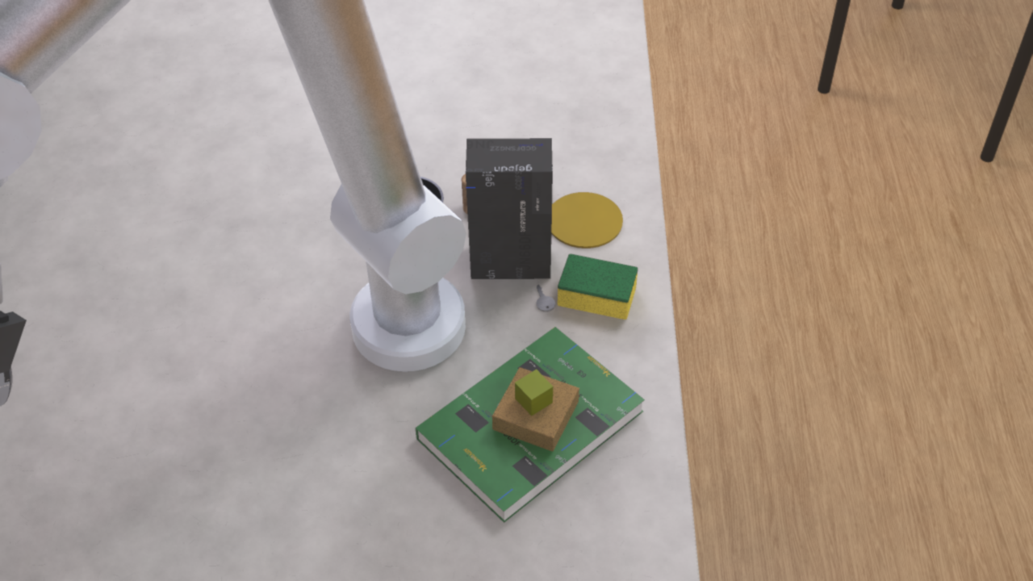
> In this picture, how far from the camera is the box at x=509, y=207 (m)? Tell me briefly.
1.49 metres, roughly.
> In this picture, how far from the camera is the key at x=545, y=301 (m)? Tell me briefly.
1.56 metres, roughly.
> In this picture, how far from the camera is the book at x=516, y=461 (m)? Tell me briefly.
1.38 metres, roughly.
